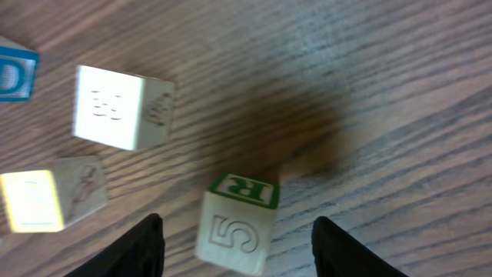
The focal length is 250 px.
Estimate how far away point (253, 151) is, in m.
0.124
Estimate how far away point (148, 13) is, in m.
0.124
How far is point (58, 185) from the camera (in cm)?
11.5
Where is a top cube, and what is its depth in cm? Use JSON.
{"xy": [19, 58], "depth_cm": 13.1}
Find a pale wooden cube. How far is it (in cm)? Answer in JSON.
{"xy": [125, 101], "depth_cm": 9.9}
